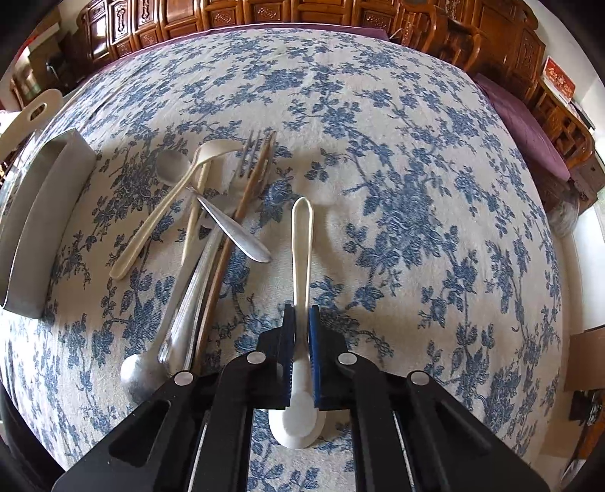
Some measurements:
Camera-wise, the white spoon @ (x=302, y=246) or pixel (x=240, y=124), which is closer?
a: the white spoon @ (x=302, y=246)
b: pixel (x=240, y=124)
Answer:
a
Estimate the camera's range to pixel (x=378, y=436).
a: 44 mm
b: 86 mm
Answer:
a
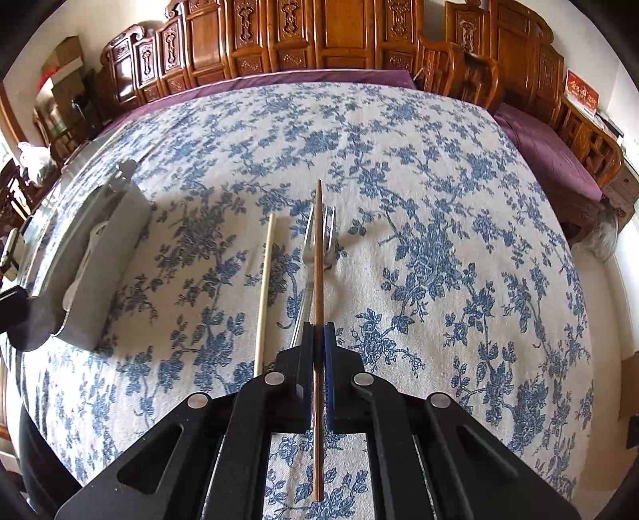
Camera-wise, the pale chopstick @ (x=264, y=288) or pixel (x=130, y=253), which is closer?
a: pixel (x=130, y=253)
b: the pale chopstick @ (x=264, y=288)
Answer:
b
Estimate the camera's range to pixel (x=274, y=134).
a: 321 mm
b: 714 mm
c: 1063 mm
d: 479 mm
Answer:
a
